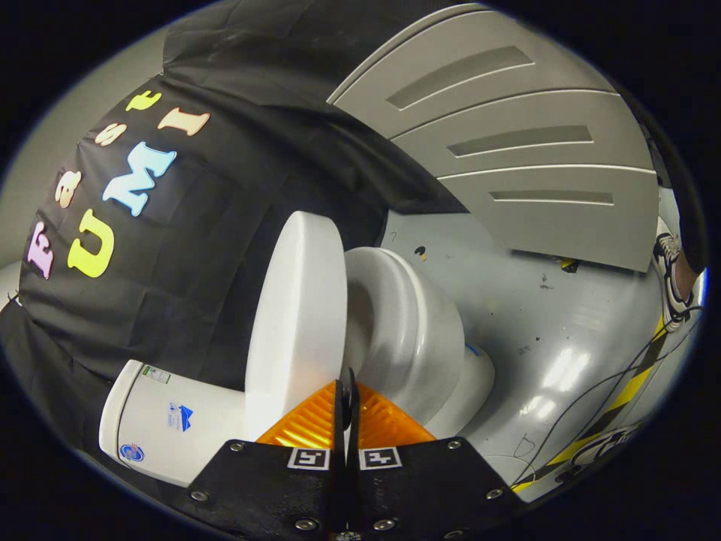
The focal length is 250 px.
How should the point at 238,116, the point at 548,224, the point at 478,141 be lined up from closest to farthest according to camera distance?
the point at 478,141 → the point at 548,224 → the point at 238,116

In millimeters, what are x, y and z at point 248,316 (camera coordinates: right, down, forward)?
(-452, 212, 911)

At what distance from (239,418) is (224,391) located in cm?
8.5

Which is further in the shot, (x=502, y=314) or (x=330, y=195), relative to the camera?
(x=330, y=195)

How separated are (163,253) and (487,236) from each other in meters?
1.163

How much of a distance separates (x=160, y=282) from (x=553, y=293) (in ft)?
4.204

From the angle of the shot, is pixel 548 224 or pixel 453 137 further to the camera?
pixel 548 224

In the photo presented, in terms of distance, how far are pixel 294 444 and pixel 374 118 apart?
0.389 m

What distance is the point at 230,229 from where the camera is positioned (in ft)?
2.863

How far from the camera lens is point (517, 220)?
361mm

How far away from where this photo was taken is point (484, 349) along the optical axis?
0.486 m

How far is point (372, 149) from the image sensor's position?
864 millimetres

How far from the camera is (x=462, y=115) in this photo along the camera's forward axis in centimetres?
20.2

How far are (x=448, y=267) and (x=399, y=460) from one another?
2.266ft

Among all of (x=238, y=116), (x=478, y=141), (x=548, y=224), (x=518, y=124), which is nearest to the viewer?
(x=518, y=124)

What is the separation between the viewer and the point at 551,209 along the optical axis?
26.6 centimetres

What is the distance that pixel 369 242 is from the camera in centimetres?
111.7

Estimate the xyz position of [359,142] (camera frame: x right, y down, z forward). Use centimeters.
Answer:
(0.1, -58.6, 85.8)

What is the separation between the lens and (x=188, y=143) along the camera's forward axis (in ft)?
2.517

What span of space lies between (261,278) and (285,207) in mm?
351

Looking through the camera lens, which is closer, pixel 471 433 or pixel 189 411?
pixel 189 411

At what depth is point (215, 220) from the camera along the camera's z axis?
847mm

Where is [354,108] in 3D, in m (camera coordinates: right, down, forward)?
(-0.006, -0.258, 0.271)
